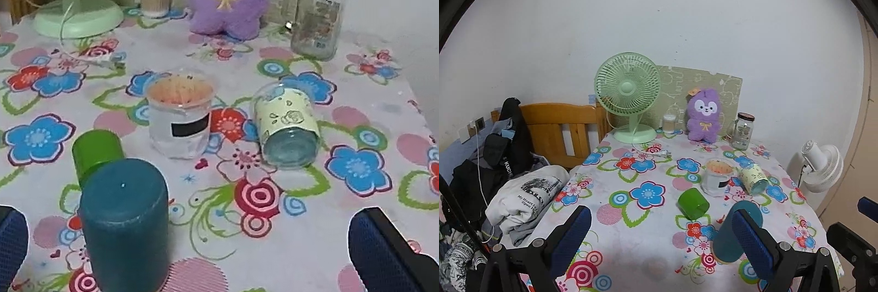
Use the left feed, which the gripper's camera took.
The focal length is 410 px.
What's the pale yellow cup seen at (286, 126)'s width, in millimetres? 64mm
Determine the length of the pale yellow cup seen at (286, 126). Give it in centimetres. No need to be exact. 9cm
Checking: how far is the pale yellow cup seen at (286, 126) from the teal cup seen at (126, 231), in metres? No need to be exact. 0.22m
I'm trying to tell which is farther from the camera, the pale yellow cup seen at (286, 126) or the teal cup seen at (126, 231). the pale yellow cup
